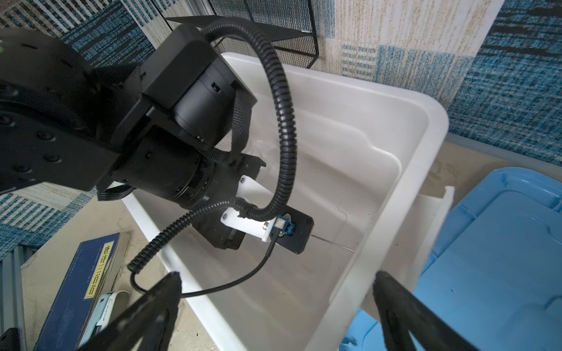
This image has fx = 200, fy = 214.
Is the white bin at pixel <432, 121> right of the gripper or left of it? right
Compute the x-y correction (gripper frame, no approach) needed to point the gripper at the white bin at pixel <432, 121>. right: 12.4 cm, then up: 5.1 cm
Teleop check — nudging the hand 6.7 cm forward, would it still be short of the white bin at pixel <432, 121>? yes
